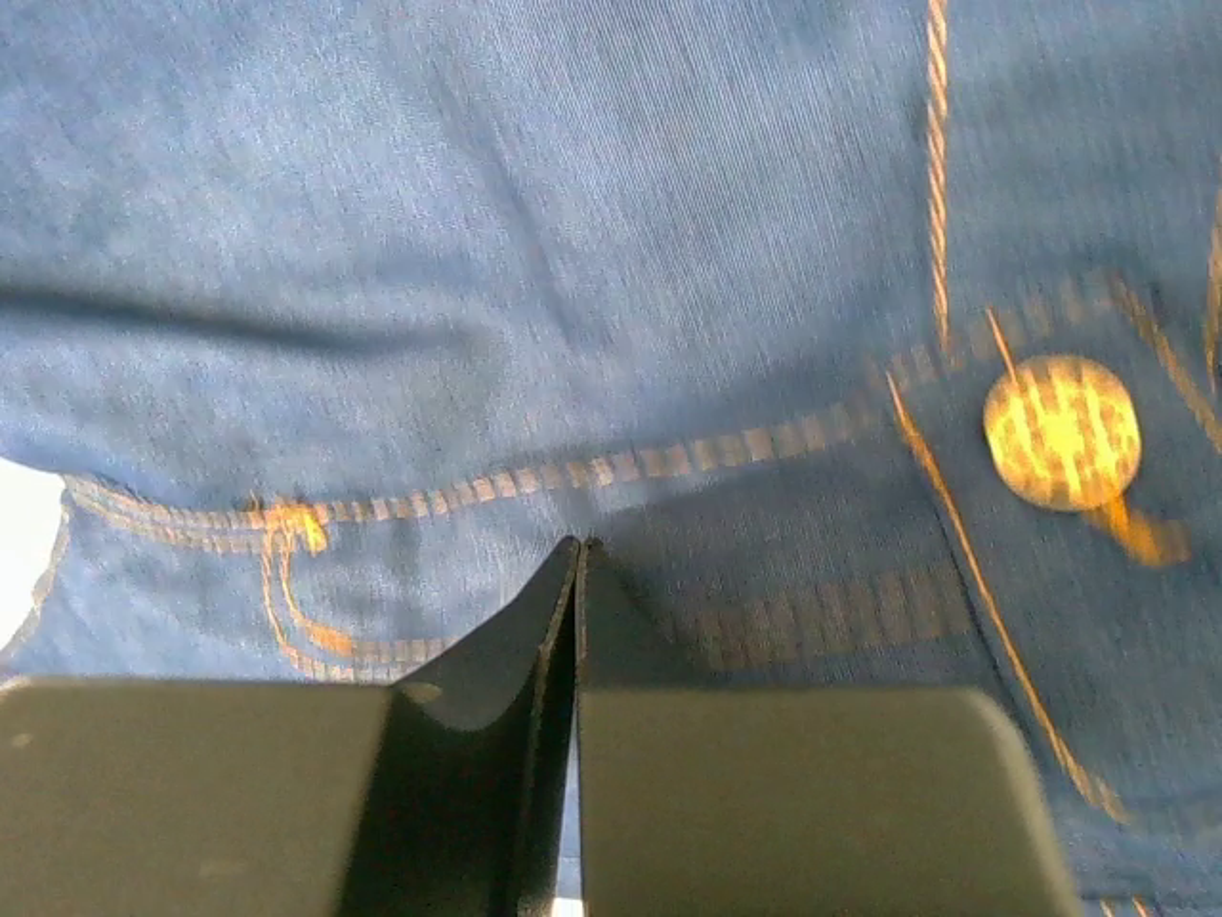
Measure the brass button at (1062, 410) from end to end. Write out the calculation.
Actual span: about 2.6 cm
Edge pixels: (1062, 356), (1062, 511)
Span in pixels = 511 - 356 = 155 px
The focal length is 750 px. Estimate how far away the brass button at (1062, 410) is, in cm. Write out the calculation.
Depth = focal length * actual span / span in pixels = 750 * 2.6 / 155 = 12.6 cm
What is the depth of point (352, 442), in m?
0.165
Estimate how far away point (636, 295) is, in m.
0.134
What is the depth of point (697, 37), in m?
0.119
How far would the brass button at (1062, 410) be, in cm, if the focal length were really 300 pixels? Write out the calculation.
Depth = focal length * actual span / span in pixels = 300 * 2.6 / 155 = 5.0 cm
